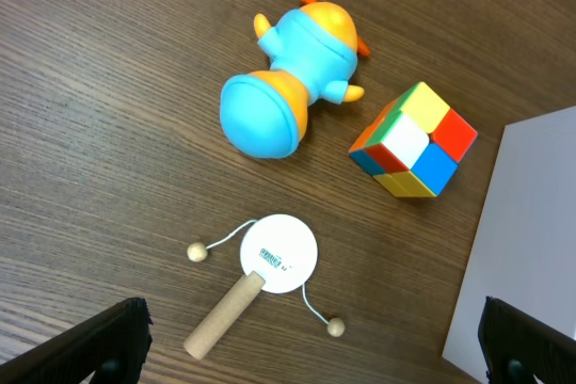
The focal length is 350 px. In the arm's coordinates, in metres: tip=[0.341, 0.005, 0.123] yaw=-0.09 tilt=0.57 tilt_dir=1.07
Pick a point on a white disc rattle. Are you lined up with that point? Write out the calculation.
White disc rattle: pixel (278, 249)
Where the gripper would land: (262, 258)
Error right in the picture ≈ 0.011 m
Error up in the picture ≈ 0.006 m
Picture right, in the arm's axes = (cos(yaw), sin(yaw)) = (cos(-0.09), sin(-0.09)) = (0.996, -0.090)
Picture up, in the arm's axes = (-sin(yaw), cos(yaw)) = (0.090, 0.996)
Move = error right × picture right + error up × picture up = 0.011 × (0.996, -0.090) + 0.006 × (0.090, 0.996) = (0.011, 0.005) m
Target = tip + move = (0.341, 0.005) + (0.011, 0.005) = (0.352, 0.010) m
Distance to move = √(0.011² + 0.005²) = 0.012 m
Lined up (within 0.02 m)? 0.012 < 0.02, so yes
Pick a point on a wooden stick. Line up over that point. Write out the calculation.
Wooden stick: pixel (245, 289)
Where the gripper would land: (262, 258)
Error right in the picture ≈ -0.009 m
Error up in the picture ≈ -0.018 m
Picture right, in the arm's axes = (cos(yaw), sin(yaw)) = (cos(-0.09), sin(-0.09)) = (0.996, -0.090)
Picture up, in the arm's axes = (-sin(yaw), cos(yaw)) = (0.090, 0.996)
Move = error right × picture right + error up × picture up = -0.009 × (0.996, -0.090) + (-0.018) × (0.090, 0.996) = (-0.011, -0.017) m
Target = tip + move = (0.341, 0.005) + (-0.011, -0.017) = (0.330, -0.012) m
Distance to move = √((-0.011)² + (-0.017)²) = 0.02025 m
Lined up to begin with (within 0.02 m)? 0.02025 ≥ 0.02, so no
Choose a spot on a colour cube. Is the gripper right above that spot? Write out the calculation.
Colour cube: pixel (409, 149)
Where the gripper would land: (262, 258)
Error right in the picture ≈ 0.079 m
Error up in the picture ≈ 0.066 m
Picture right, in the arm's axes = (cos(yaw), sin(yaw)) = (cos(-0.09), sin(-0.09)) = (0.996, -0.090)
Picture up, in the arm's axes = (-sin(yaw), cos(yaw)) = (0.090, 0.996)
Move = error right × picture right + error up × picture up = 0.079 × (0.996, -0.090) + 0.066 × (0.090, 0.996) = (0.085, 0.059) m
Target = tip + move = (0.341, 0.005) + (0.085, 0.059) = (0.426, 0.064) m
Distance to move = √(0.085² + 0.059²) = 0.103 m
Lined up (within 0.02 m)? 0.103 ≥ 0.02, so no
